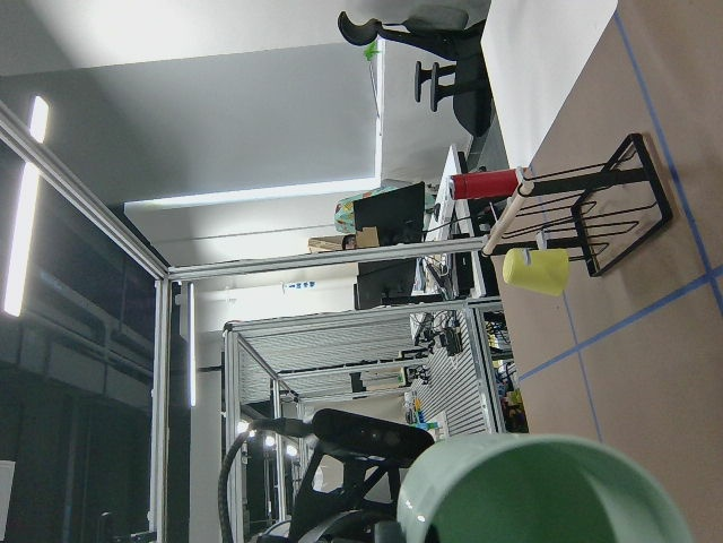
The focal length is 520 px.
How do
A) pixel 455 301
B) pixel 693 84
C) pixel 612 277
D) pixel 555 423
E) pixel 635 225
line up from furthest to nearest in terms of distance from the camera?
pixel 455 301 → pixel 555 423 → pixel 612 277 → pixel 635 225 → pixel 693 84

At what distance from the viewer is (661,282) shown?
0.699m

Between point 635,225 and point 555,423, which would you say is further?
point 555,423

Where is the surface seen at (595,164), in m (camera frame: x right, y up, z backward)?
(0.378, 0.169, -0.841)

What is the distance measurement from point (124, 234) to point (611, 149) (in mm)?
985

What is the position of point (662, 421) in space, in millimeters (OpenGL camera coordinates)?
(424, -214, -732)

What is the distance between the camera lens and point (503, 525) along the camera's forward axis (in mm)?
217

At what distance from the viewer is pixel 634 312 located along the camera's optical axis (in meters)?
0.774

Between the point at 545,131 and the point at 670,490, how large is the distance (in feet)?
2.791

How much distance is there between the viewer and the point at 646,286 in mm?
733

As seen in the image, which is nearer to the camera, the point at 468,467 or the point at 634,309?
the point at 468,467

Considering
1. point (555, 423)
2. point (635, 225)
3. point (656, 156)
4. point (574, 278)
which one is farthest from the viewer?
point (555, 423)

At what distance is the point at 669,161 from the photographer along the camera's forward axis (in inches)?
25.71

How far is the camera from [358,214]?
2.307 metres

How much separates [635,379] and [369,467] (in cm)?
59.2

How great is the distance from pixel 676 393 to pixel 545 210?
17.91 inches

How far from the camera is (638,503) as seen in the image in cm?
17.8

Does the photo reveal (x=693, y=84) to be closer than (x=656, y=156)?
Yes

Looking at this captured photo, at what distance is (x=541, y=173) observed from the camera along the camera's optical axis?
106.5cm

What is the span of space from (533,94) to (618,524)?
1.308 m

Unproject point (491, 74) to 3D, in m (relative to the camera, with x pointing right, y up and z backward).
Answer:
(0.409, 0.614, -1.637)

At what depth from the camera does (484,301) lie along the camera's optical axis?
6.852ft

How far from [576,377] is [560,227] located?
288mm
